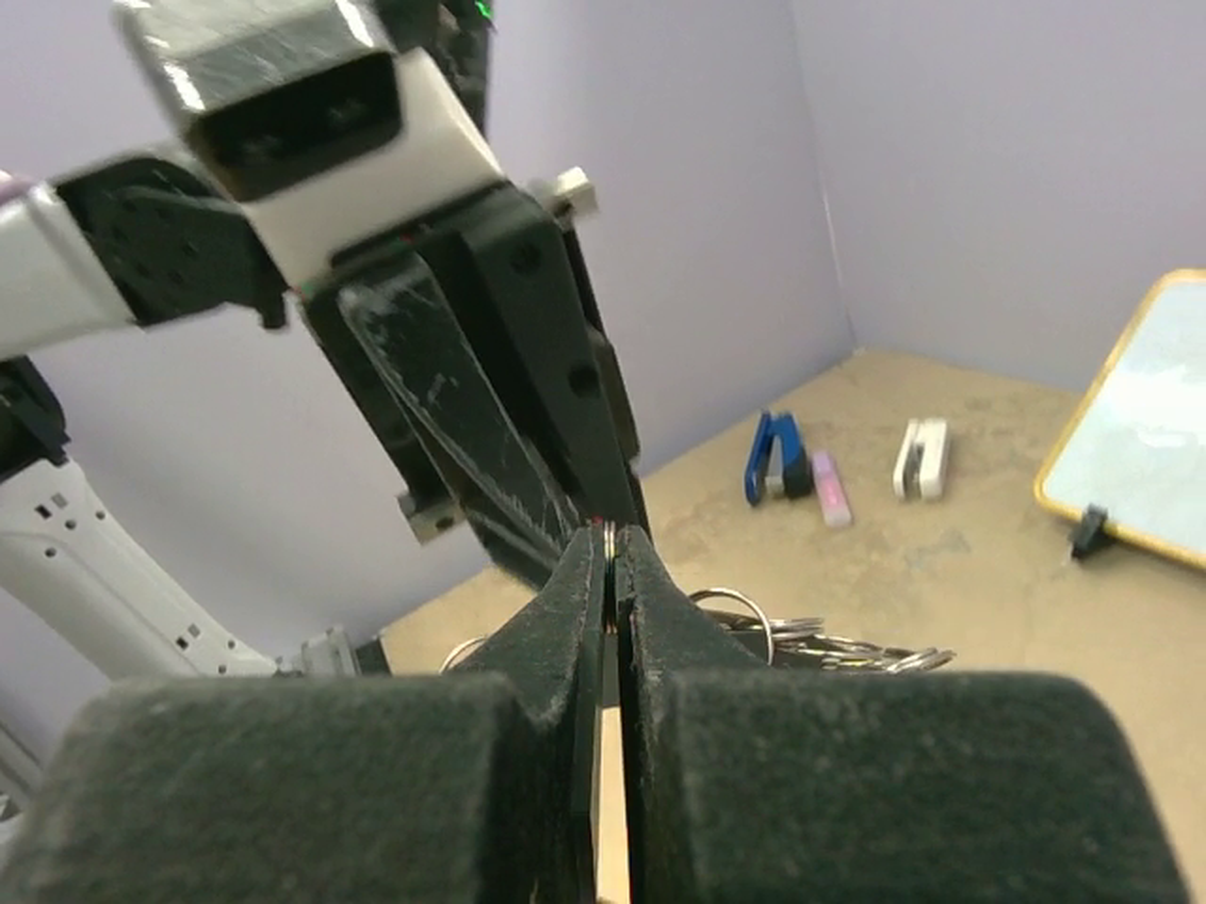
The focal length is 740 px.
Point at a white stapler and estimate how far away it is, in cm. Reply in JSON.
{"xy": [918, 475], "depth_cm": 66.6}
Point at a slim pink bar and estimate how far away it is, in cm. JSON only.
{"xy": [835, 509], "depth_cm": 68.2}
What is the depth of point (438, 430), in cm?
17.7
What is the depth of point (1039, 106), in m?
0.634
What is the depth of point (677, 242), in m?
0.846
